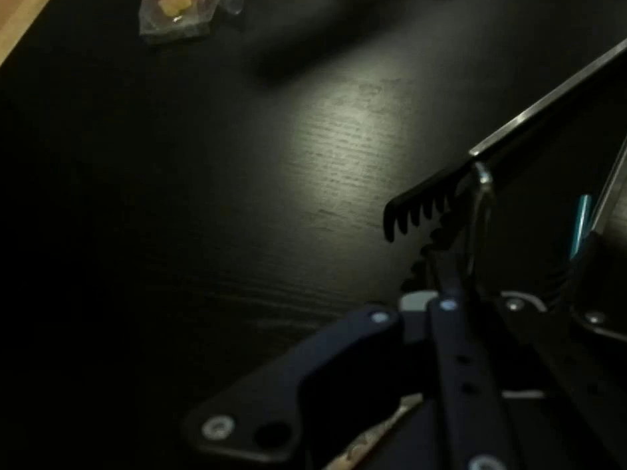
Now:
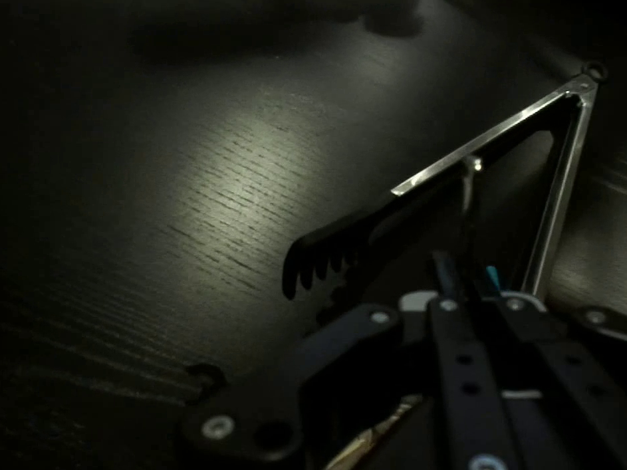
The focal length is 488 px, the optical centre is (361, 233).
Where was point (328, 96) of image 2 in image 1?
[410, 68]
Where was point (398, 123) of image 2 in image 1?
[474, 75]
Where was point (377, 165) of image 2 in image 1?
[464, 119]
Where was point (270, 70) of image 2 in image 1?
[359, 60]
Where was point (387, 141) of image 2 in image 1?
[468, 94]
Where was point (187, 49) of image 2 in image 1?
[291, 63]
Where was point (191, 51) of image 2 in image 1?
[294, 64]
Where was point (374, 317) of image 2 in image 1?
on the gripper
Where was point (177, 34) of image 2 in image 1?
[280, 53]
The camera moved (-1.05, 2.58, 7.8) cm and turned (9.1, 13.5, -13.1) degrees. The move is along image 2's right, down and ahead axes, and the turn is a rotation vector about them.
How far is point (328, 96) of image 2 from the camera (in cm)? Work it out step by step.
Same point in image 1: (410, 68)
Lens distortion: small
Corrected for the turn = (410, 68) rotated by (-9.1, -13.5, 13.1) degrees = (322, 152)
Shift in y = 152 - 96 = 56 px
Pixels from centre = 152 - 233 = -81 px
Depth = (focal length * move down - pixels from centre * move ahead) / shift = (488 * 2.58 - (-81) * 7.8) / 56 = (1259.04 - (-631.8)) / 56 = 1890.84 / 56 = 33.8 cm
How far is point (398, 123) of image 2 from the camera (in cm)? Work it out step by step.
Same point in image 1: (474, 75)
Lens distortion: small
Corrected for the turn = (474, 75) rotated by (-9.1, -13.5, 13.1) degrees = (378, 175)
Shift in y = 175 - 123 = 52 px
Pixels from centre = 175 - 233 = -58 px
Depth = (focal length * move down - pixels from centre * move ahead) / shift = (488 * 2.58 - (-58) * 7.8) / 52 = (1259.04 - (-452.4)) / 52 = 1711.44 / 52 = 32.9 cm
